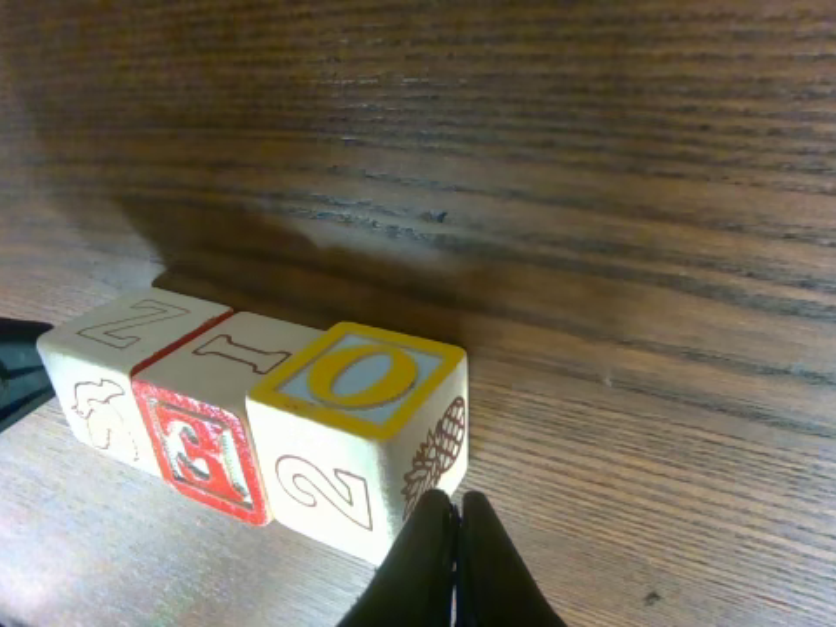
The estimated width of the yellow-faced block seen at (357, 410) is 4 cm.
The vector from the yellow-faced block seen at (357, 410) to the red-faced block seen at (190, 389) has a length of 4 cm.
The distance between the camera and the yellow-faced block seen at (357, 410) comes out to 9 cm.
